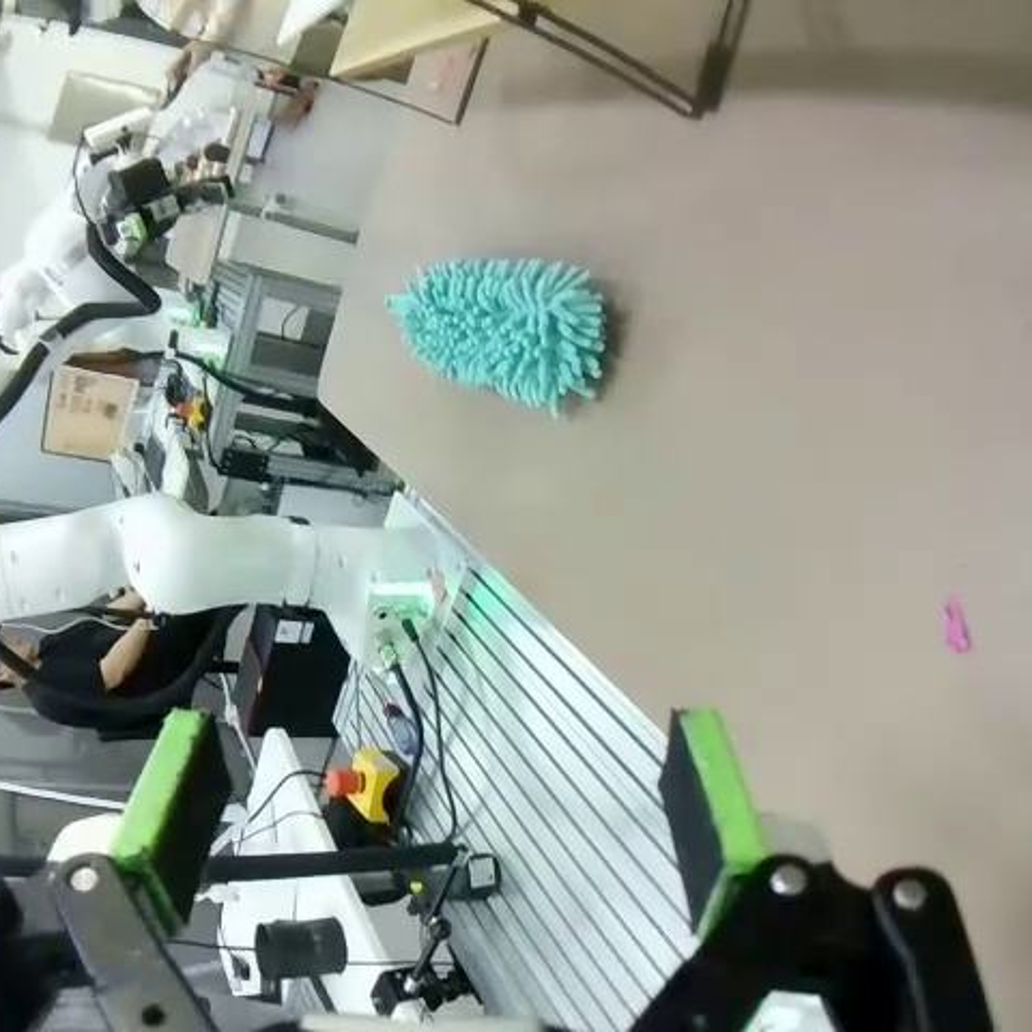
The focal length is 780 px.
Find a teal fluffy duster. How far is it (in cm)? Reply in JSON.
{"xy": [510, 327], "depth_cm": 58.9}
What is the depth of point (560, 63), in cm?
63.8
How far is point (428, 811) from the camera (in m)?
0.945
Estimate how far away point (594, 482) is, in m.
0.547
